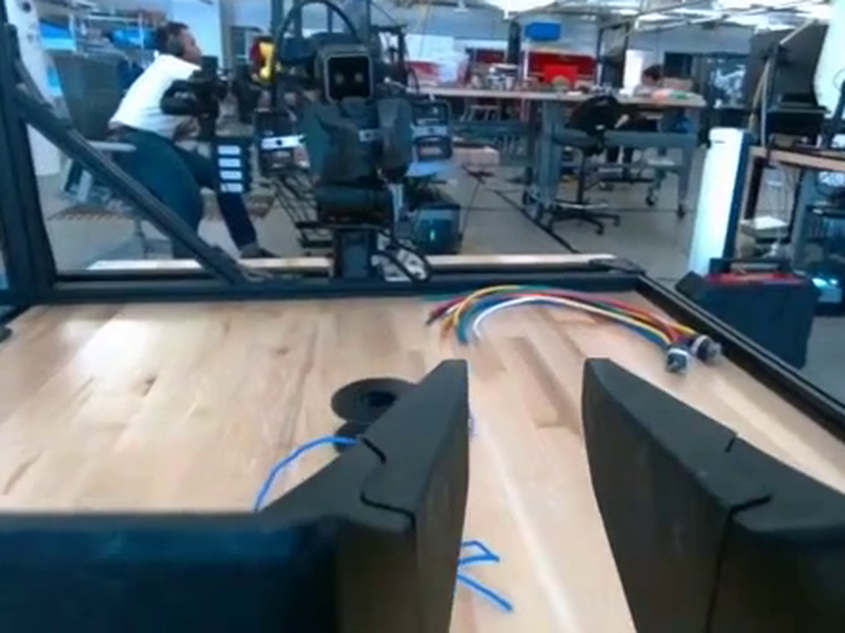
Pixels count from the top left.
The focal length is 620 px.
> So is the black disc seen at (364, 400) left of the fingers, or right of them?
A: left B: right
A
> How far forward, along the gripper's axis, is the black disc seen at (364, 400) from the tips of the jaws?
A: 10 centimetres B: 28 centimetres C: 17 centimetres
B
